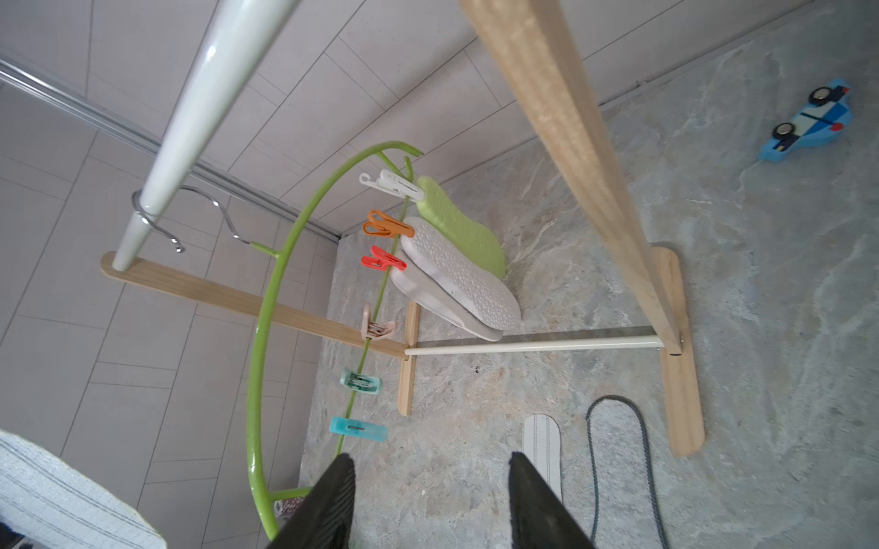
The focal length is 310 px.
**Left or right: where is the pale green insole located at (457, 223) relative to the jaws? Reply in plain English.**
My answer: right.

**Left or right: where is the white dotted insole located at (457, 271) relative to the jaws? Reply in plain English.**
My answer: right.

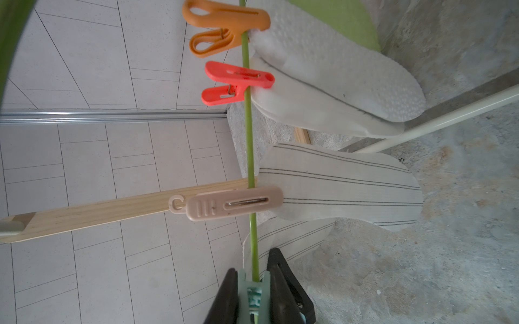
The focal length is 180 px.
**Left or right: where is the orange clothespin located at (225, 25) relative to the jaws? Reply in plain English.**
My answer: left.

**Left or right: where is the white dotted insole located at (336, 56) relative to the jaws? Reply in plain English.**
My answer: right.

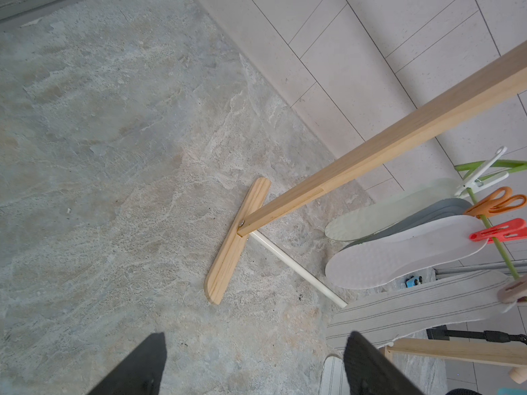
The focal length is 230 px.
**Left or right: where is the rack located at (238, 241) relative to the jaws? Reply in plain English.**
My answer: left.

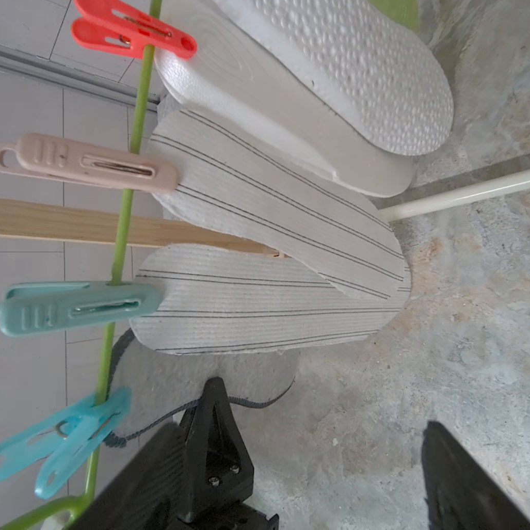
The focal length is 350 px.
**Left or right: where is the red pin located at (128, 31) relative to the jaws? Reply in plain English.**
My answer: left.

